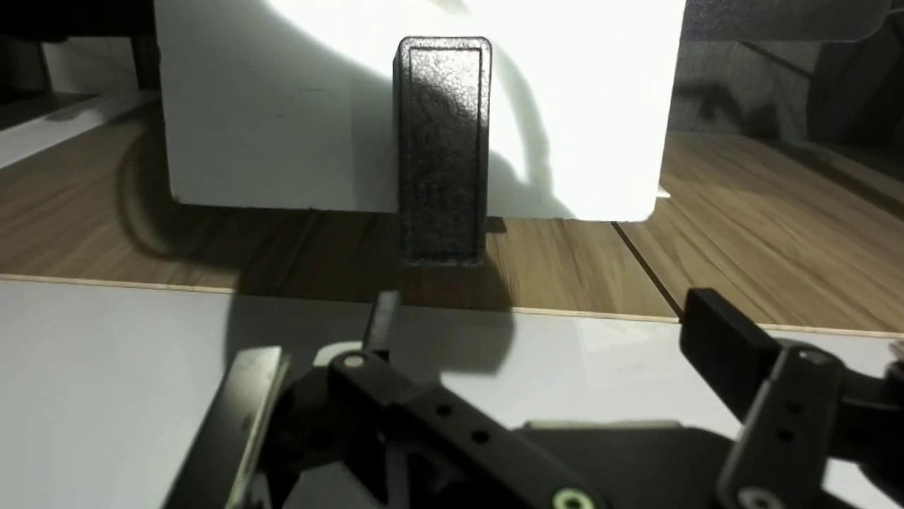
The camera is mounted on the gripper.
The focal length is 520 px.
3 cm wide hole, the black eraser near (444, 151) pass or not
Nope.
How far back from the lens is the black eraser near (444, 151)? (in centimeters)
About 27.8 cm.
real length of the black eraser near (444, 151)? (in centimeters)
About 12.0 cm.
